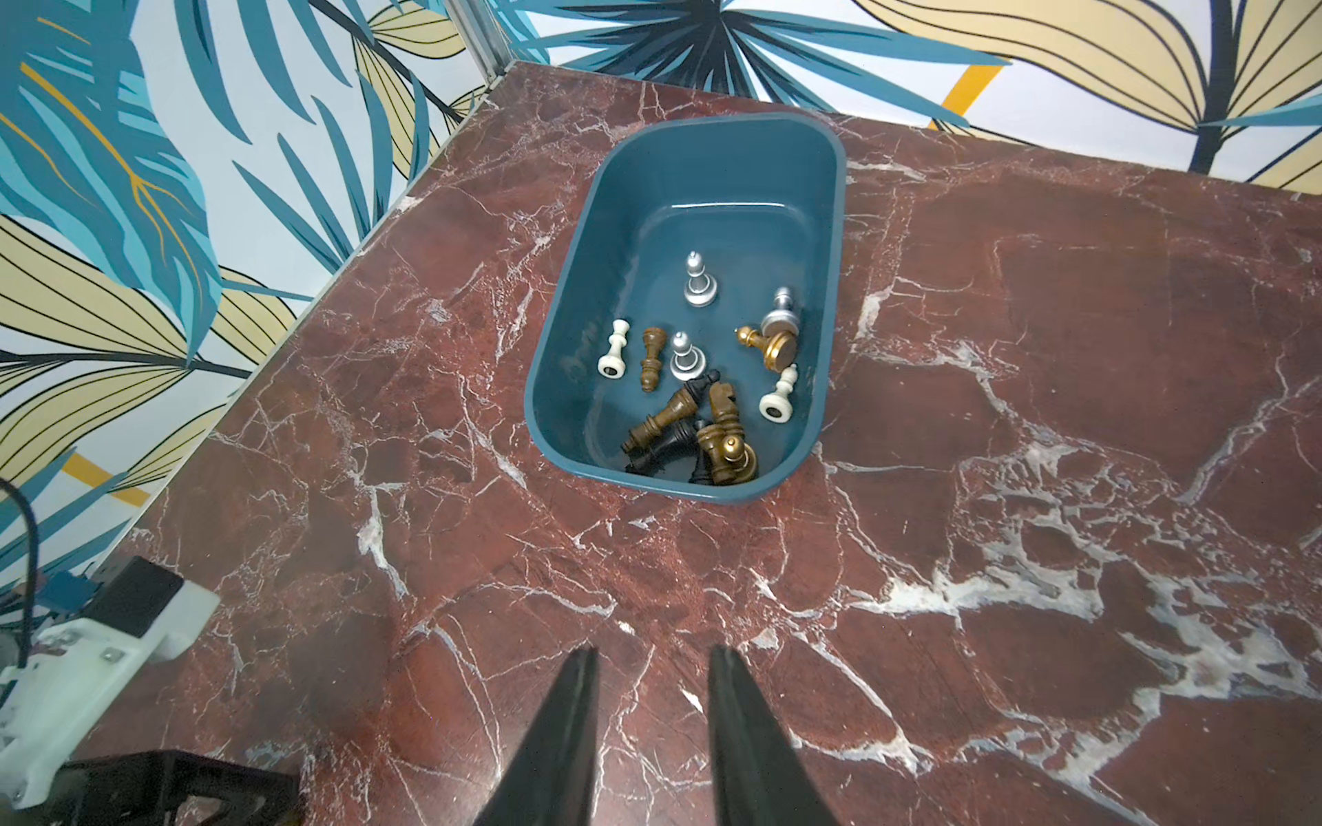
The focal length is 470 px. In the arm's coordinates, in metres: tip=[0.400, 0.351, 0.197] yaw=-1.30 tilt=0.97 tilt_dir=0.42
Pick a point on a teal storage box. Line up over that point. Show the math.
Teal storage box: at (727, 187)
Spot straight below the gripper: (723, 671)
Error right in the image: about 0.028 m
Error up in the image: about 0.308 m
Image right, in the arm's axes = (cos(yaw), sin(yaw)) = (cos(-1.30), sin(-1.30)) = (0.267, -0.964)
Image up, in the arm's axes = (-sin(yaw), cos(yaw)) = (0.964, 0.267)
Move = error right * image right + error up * image up = 0.028 * (0.267, -0.964) + 0.308 * (0.964, 0.267) = (0.304, 0.055) m
Target = tip + move = (0.400, 0.351) + (0.304, 0.055) = (0.704, 0.406) m
Distance to move = sqrt(0.304^2 + 0.055^2) = 0.309 m
Lined up to begin with (within 0.02 m)? 0.309 >= 0.02, so no
